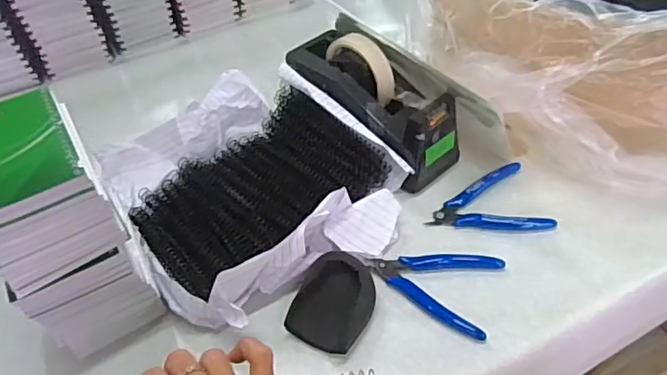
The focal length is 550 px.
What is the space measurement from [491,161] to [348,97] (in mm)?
168

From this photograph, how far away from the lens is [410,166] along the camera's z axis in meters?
0.54

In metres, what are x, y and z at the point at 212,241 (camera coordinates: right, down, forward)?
(-0.118, 0.053, 0.531)

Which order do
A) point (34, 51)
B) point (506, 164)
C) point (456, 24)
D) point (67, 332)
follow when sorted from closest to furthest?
1. point (67, 332)
2. point (456, 24)
3. point (506, 164)
4. point (34, 51)

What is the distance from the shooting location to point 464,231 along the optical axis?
21.05 inches

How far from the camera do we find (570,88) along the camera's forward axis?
1.589 ft

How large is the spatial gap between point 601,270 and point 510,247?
79 mm

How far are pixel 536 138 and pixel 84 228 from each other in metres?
0.43

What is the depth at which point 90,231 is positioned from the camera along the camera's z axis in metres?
0.39

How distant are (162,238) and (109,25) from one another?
384 mm

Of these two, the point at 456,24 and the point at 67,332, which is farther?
the point at 456,24

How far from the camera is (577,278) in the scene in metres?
0.48

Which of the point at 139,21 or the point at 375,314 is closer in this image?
the point at 375,314

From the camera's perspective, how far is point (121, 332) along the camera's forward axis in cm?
46.4

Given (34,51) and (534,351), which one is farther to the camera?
(34,51)

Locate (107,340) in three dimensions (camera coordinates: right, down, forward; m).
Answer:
(-0.192, 0.130, 0.463)

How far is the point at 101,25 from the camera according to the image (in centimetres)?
74.4

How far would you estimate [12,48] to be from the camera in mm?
703

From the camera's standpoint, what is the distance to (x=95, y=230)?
392 mm

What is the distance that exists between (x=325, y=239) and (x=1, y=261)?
26.2 centimetres

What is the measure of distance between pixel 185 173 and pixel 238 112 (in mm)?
96

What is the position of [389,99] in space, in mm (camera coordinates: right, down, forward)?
(58, -93, 570)

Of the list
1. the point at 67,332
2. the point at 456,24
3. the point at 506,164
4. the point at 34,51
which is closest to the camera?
the point at 67,332
